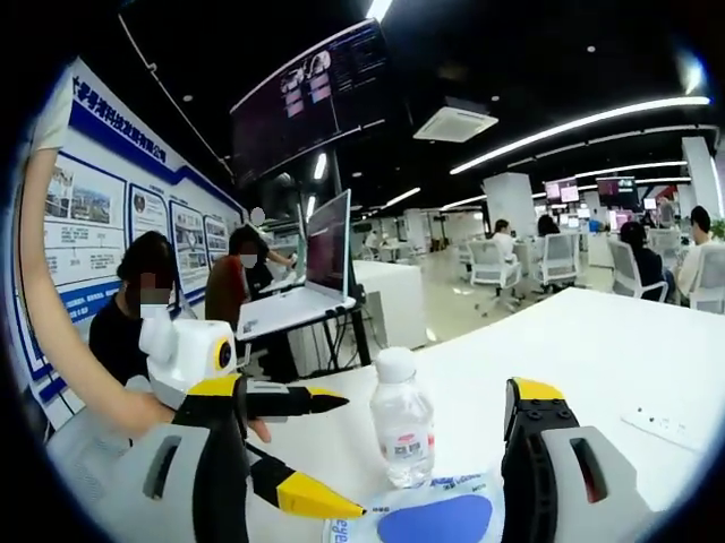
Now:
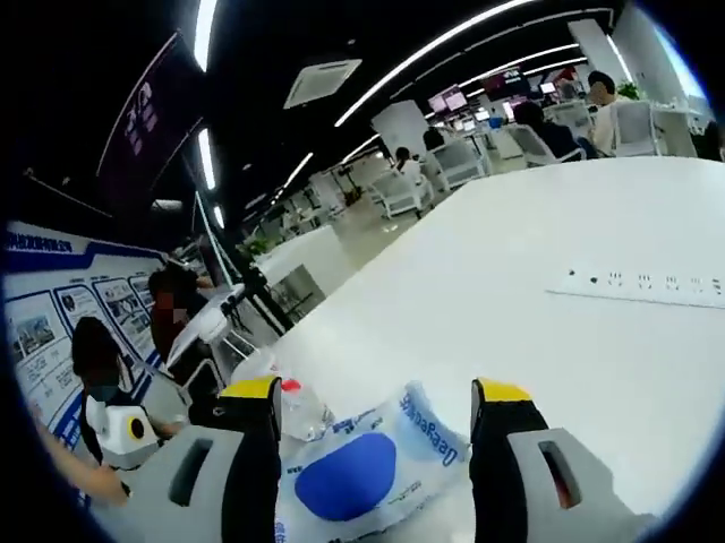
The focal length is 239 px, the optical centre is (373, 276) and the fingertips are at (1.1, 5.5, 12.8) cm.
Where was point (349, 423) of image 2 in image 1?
[450, 481]
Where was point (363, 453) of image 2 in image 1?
[459, 512]
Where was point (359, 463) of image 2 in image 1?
[456, 518]
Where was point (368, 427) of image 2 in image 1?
[469, 489]
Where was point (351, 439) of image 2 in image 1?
[451, 496]
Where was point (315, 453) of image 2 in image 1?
[406, 499]
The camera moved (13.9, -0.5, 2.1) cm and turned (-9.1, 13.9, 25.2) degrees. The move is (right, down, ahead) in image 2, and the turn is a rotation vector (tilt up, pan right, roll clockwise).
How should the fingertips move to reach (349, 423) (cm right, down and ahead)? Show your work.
Match in image 1: (450, 481)
Lens distortion: too large to triangulate
Depth by eye ≈ 21.2 cm
Right of the camera ≈ -2.5 cm
Down from the camera ≈ 15.3 cm
From the fingertips = (right, down, depth) − fingertips = (-2.5, 15.3, 21.2) − (1.1, 5.5, 12.8) = (-3.6, 9.8, 8.4) cm
Is that point where the fingertips would close? no
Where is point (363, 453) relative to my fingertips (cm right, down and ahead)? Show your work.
Match in image 1: (459, 512)
Lens distortion: too large to triangulate
Depth by eye ≈ 16.8 cm
Right of the camera ≈ -0.9 cm
Down from the camera ≈ 15.6 cm
From the fingertips = (right, down, depth) − fingertips = (-0.9, 15.6, 16.8) − (1.1, 5.5, 12.8) = (-2.0, 10.1, 4.0) cm
Is that point where the fingertips would close? no
